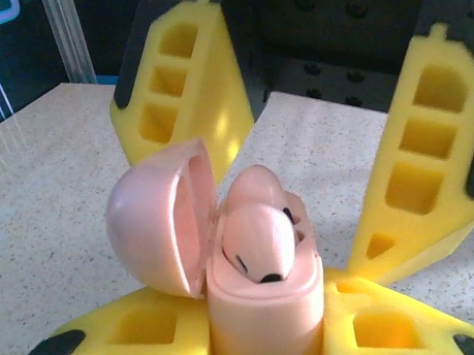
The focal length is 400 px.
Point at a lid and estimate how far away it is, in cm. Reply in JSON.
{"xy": [162, 204], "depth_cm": 6.2}
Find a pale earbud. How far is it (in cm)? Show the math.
Location: (258, 231)
Edges: (258, 203), (258, 282)
Size in the image = 282 - 203 = 79 px
Actual size ≈ 1.3 cm
Depth = focal length * actual size / size in the image = 400 * 1.3 / 79 = 6.6 cm
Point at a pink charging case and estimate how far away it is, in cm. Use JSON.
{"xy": [164, 225], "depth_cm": 6.1}
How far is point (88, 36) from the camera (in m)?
0.783
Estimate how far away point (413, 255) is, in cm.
8.6
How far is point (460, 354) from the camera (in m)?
0.057
